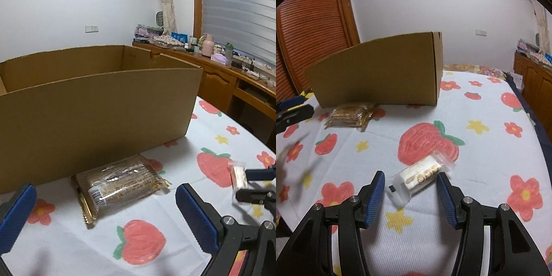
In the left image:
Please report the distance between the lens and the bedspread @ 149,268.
Approximately 11.8 cm.
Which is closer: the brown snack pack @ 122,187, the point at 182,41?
I'd say the brown snack pack @ 122,187.
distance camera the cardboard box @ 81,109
Looks like 14.5 cm.
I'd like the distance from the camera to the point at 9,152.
12.5 cm from the camera.
